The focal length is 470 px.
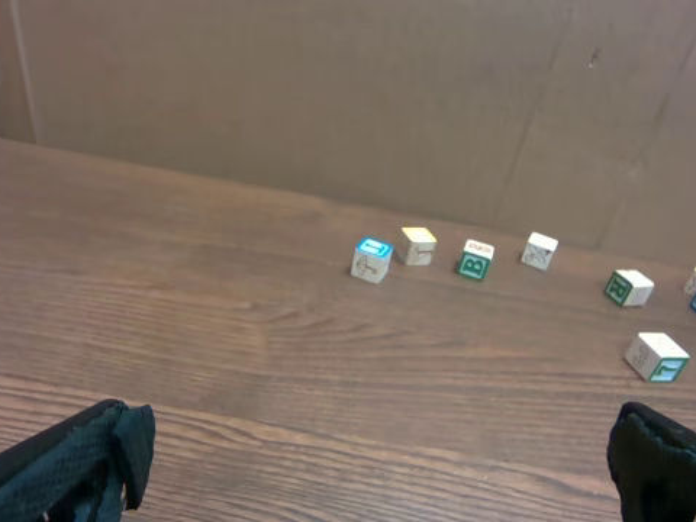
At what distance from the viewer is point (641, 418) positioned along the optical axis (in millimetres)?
81

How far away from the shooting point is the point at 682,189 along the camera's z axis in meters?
0.580

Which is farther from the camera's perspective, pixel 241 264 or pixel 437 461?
pixel 241 264

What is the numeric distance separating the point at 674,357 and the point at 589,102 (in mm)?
311

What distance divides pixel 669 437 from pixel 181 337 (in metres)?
0.334

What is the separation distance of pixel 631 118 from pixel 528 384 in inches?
14.77

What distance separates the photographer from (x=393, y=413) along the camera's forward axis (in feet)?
1.057

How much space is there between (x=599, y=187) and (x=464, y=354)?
34.6 cm

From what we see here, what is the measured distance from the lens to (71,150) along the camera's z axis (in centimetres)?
67.1

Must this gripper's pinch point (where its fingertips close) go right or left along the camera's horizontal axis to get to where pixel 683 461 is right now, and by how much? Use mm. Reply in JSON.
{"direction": "right", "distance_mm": 48}

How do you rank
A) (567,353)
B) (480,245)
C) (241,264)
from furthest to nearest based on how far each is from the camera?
(480,245) → (241,264) → (567,353)

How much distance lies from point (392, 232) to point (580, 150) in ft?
0.836

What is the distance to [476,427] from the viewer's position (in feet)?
1.058

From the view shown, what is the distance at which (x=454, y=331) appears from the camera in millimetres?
416

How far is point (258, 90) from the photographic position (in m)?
0.591

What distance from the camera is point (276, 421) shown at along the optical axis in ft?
0.993

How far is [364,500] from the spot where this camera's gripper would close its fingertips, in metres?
0.197

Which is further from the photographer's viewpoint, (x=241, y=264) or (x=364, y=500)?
(x=241, y=264)

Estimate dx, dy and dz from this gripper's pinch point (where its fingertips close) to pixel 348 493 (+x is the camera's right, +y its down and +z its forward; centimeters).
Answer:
(-0.1, 9.8, 17.1)

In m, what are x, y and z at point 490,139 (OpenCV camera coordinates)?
(0.177, -0.150, 0.577)

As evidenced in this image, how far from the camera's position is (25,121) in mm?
671

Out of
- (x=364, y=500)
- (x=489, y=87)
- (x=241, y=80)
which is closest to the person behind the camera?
(x=364, y=500)

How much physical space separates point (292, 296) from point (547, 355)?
23.1 centimetres

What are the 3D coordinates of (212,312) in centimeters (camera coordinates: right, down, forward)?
(-11.0, 4.2, 38.8)

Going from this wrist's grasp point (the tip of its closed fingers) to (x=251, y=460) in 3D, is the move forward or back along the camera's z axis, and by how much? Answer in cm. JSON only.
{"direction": "forward", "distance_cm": 18.0}

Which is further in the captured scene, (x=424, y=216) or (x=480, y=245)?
(x=424, y=216)

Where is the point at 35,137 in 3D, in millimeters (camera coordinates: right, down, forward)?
(-445, -177, 681)
